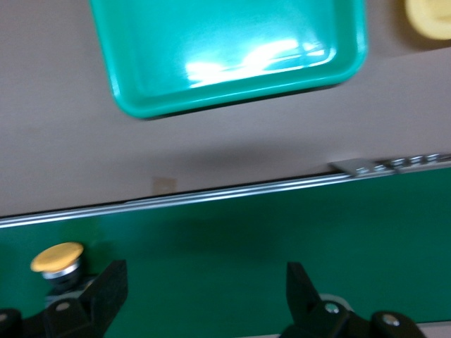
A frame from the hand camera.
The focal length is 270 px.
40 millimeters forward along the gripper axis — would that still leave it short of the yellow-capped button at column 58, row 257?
Yes
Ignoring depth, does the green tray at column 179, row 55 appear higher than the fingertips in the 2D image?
Yes.
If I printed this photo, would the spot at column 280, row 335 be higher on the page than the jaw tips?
No.
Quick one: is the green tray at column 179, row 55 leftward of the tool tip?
Yes
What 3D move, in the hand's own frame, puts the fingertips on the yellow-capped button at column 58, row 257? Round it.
It's 14 centimeters to the left, 3 centimeters down and 8 centimeters forward in the gripper's frame.
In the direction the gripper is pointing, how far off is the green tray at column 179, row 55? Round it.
Still 14 centimeters.
